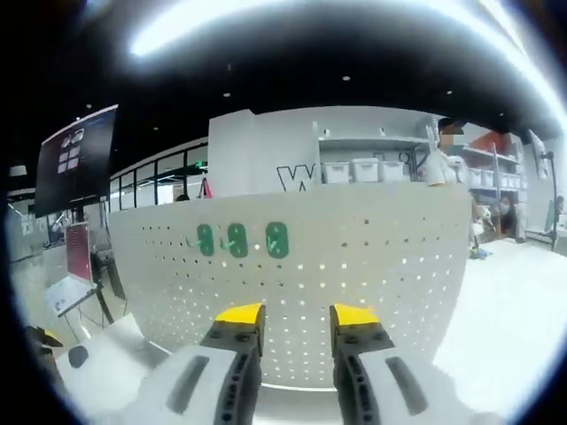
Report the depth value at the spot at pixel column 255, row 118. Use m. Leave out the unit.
2.675
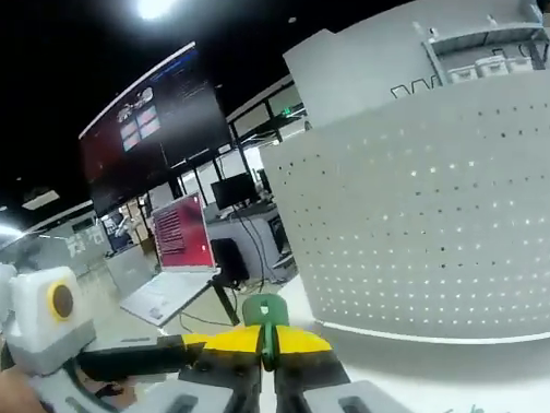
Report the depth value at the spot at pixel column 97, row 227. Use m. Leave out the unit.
4.120
